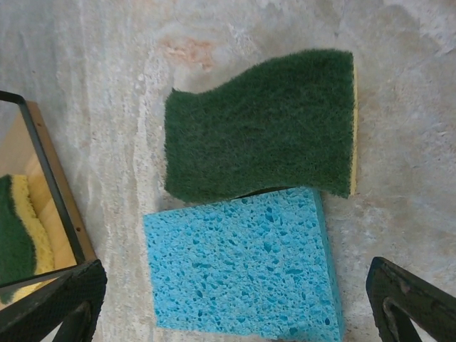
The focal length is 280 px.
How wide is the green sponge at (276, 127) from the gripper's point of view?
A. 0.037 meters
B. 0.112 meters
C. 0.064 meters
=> C
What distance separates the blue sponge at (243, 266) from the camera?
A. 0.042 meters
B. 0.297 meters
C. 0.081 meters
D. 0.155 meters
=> D
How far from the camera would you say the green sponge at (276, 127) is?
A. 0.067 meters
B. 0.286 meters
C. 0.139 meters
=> C
